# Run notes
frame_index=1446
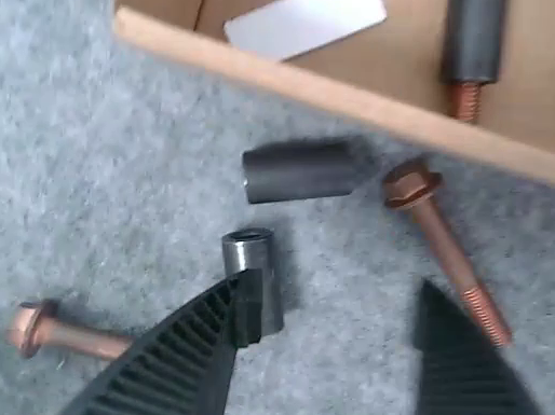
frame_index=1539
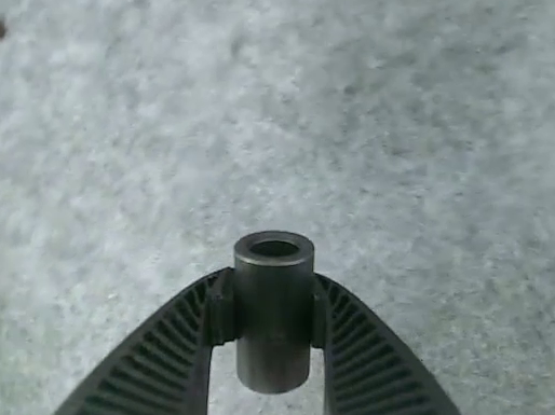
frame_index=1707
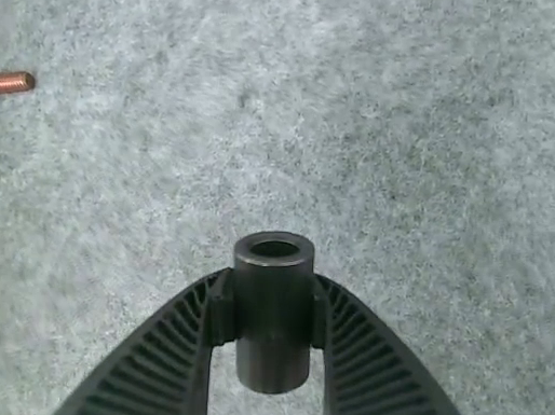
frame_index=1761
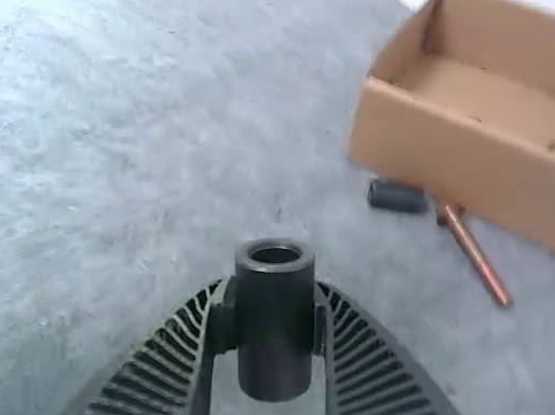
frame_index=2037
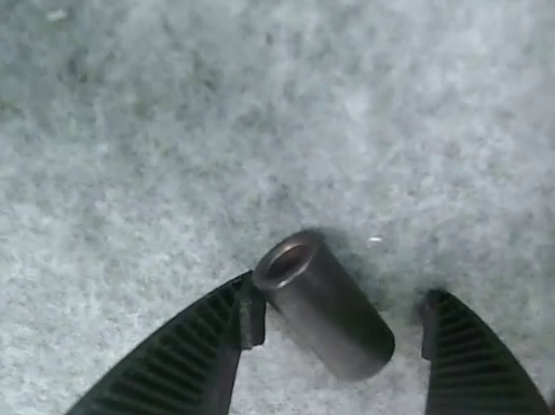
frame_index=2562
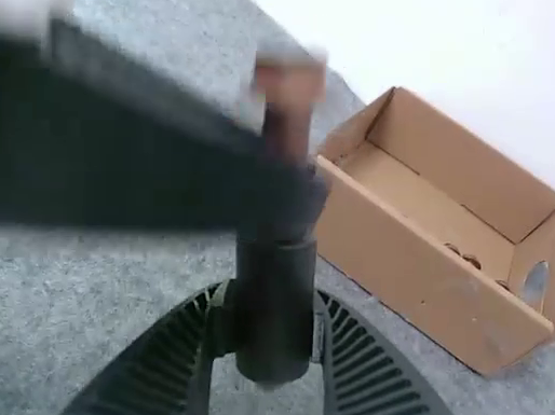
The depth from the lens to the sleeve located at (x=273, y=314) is 118 mm.
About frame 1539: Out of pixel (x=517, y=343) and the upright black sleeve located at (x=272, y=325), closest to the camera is the upright black sleeve located at (x=272, y=325).
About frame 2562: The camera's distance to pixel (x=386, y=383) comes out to 91 mm.
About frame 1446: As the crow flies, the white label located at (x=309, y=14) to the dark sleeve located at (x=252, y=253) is 79 mm.
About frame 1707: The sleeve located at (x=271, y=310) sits 122 mm from the camera.
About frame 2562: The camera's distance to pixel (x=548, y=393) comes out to 349 mm.
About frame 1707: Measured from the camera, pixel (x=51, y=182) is 247 mm away.
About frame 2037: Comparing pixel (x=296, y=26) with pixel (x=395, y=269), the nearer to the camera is pixel (x=296, y=26).
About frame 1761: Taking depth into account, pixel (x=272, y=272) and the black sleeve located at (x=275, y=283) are 3 mm apart.
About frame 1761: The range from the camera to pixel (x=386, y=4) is 514 mm.
